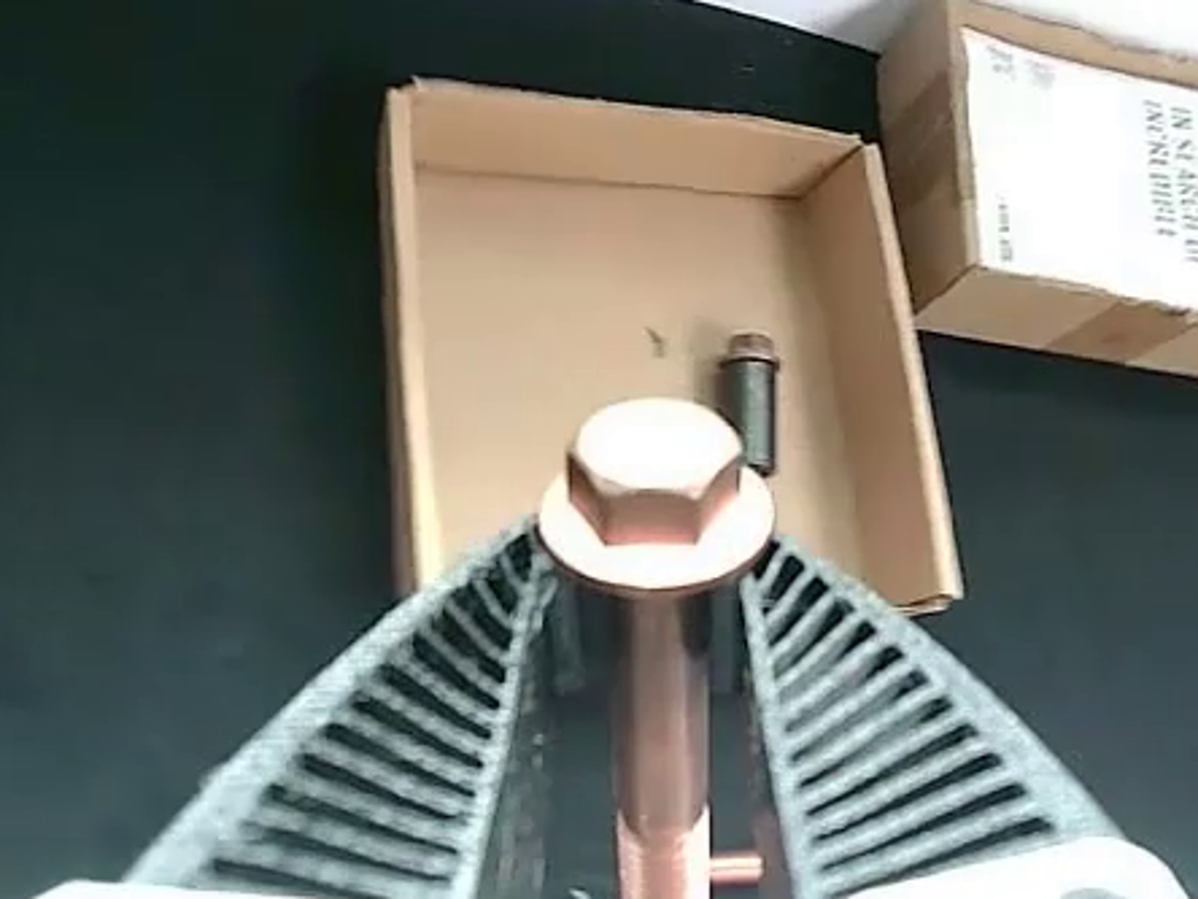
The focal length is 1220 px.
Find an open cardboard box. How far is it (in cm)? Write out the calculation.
Pixel: (497, 314)
Edge pixels: (385, 334), (919, 352)
Apparent size = sqrt((919 - 385)^2 + (352 - 334)^2) = 534 px
Real size ≈ 19.3 cm
Distance from the camera = focal length * real size / apparent size = 1220 * 19.3 / 534 = 44.1 cm
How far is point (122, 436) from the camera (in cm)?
37.3
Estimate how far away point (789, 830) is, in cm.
8.8
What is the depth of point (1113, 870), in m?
0.08
